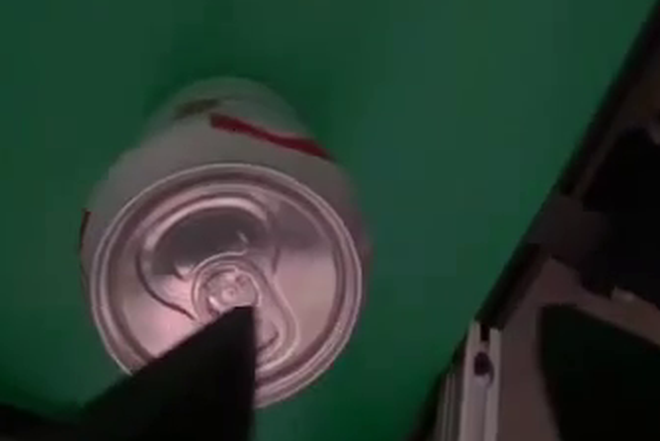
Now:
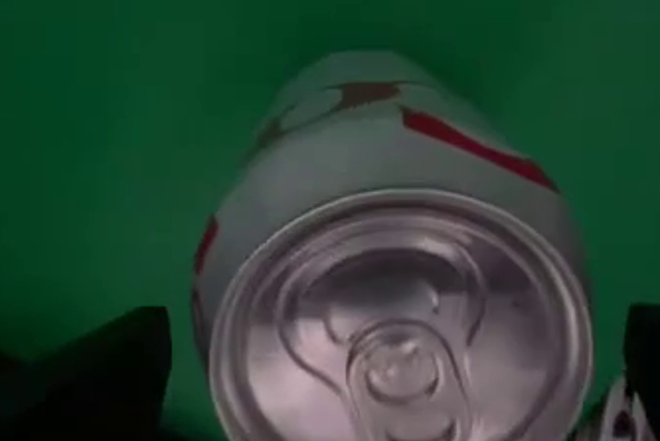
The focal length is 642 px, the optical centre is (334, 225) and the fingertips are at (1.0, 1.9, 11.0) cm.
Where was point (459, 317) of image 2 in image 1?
[265, 252]
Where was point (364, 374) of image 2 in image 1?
[205, 299]
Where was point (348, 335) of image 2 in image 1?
[189, 272]
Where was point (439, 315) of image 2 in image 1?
[251, 252]
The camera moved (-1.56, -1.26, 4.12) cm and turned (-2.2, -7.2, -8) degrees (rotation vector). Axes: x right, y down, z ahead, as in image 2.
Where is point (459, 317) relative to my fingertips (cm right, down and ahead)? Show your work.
Same point in image 1: (265, 252)
Lens distortion: small
Without the rotation = (265, 252) rotated by (2.2, 7.2, 8) degrees = (344, 223)
Shift in x = 344 - 459 = -115 px
Pixels from centre = 344 - 334 = 10 px
Depth = (focal length * move right - pixels from centre * move ahead) / shift = (642 * (-1.56) - 10 * 4.12) / (-115) = (-1001.52 - 41.2) / (-115) = -1042.72 / (-115) = 9.1 cm
Right of the camera = (x - centre x) * depth / focal length = (459 - 334) * 9.1 / 642 = 1.8 cm
Down from the camera = (y - centre y) * depth / focal length = (317 - 225) * 9.1 / 642 = 1.3 cm
From the fingertips = (right, down, depth) - fingertips = (1.8, 1.3, 9.1) - (1.0, 1.9, 11.0) = (0.8, -0.6, -1.9) cm
Is that point where the fingertips would close? maybe
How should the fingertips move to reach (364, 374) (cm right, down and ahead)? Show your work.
Same point in image 1: (205, 299)
Lens distortion: small
Without the rotation = (205, 299) rotated by (2.2, 7.2, 8) degrees = (280, 260)
Shift in y = 260 - 374 = -114 px
Pixels from centre = 260 - 225 = 35 px
Depth = (focal length * move down - pixels from centre * move ahead) / shift = (642 * (-1.26) - 35 * 4.12) / (-114) = (-808.92 - 144.2) / (-114) = -953.12 / (-114) = 8.4 cm
Right of the camera = (x - centre x) * depth / focal length = (364 - 334) * 8.4 / 642 = 0.4 cm
Down from the camera = (y - centre y) * depth / focal length = (374 - 225) * 8.4 / 642 = 1.9 cm
From the fingertips = (right, down, depth) - fingertips = (0.4, 1.9, 8.4) - (1.0, 1.9, 11.0) = (-0.6, 0.0, -2.6) cm
Is that point where the fingertips would close? yes
